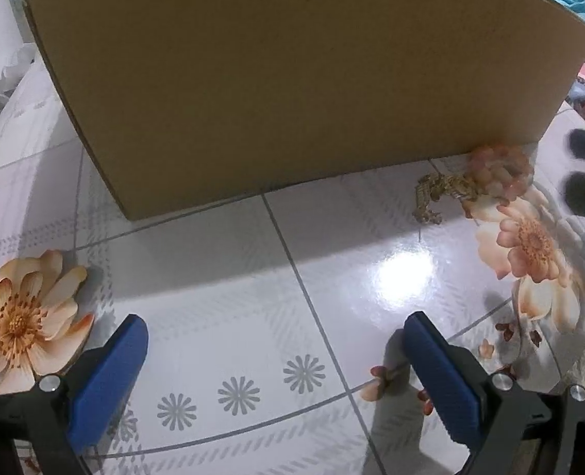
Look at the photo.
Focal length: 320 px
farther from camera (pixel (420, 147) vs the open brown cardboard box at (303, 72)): Pixel (420, 147)
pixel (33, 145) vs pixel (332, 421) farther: Pixel (33, 145)
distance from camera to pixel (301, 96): 11 cm
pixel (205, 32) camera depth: 8 cm
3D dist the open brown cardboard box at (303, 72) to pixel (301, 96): 1 cm
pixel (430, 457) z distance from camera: 9 cm
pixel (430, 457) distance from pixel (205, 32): 16 cm
